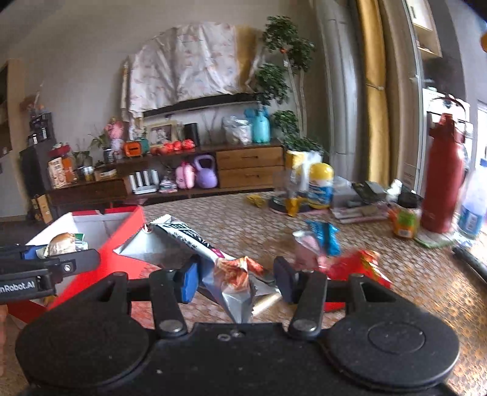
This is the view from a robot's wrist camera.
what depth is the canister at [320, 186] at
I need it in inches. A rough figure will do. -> ~20 inches.
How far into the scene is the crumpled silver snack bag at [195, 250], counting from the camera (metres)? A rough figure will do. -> ~0.14 metres.
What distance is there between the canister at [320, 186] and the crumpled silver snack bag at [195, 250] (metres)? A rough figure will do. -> ~0.44 metres.
